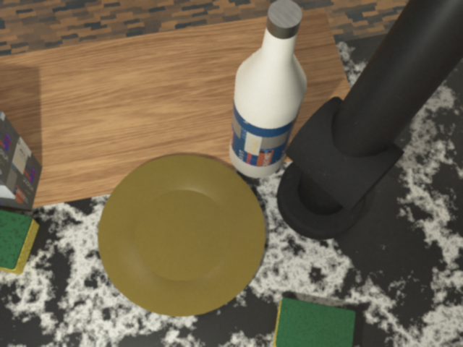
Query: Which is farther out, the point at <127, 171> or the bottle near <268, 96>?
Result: The point at <127, 171>
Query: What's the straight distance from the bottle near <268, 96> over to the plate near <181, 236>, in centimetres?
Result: 24.0 cm
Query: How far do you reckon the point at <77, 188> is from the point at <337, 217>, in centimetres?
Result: 33.9 cm
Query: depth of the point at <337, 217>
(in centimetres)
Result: 71.0 cm
